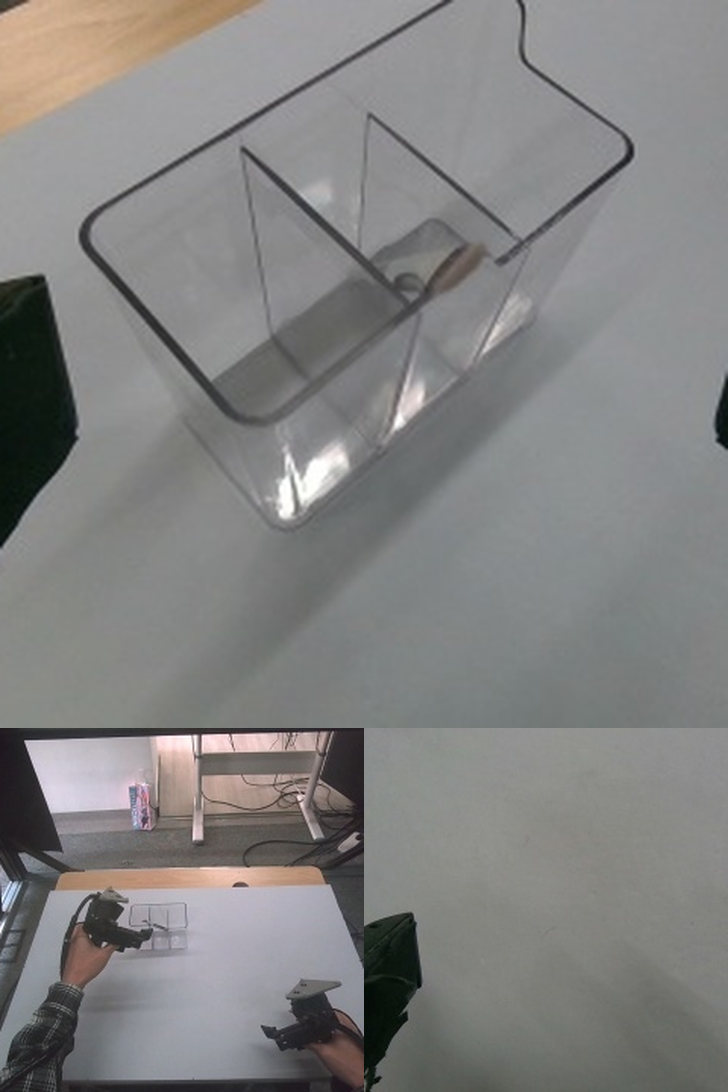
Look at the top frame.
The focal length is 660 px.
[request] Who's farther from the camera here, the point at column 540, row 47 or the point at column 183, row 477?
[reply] It's the point at column 540, row 47.
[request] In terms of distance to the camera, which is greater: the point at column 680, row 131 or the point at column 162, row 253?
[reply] The farther one is the point at column 680, row 131.
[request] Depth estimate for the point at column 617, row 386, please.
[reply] 0.239m or so.
